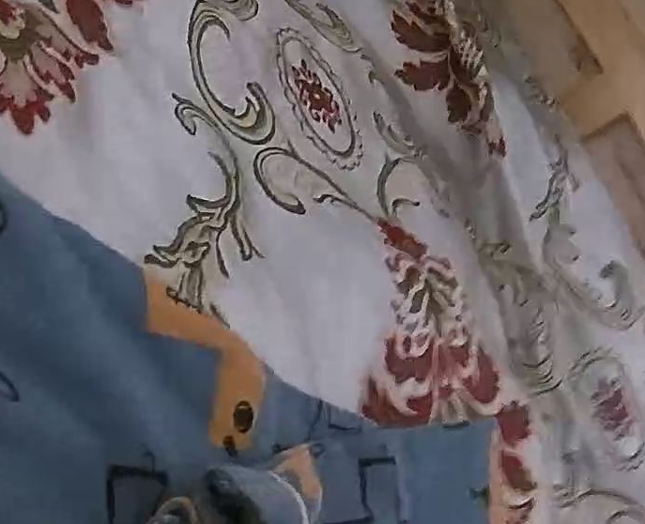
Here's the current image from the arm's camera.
Measured from the camera, point column 383, row 283 is 308 millimetres away.
Measured from the camera, point column 441, row 506 is 244 millimetres away.
From where the picture was taken, point column 406, row 332 is about 312 millimetres away.
The scene depth at point column 472, row 167 is 480 millimetres.
Point column 280, row 355 sits 234 millimetres from the camera.
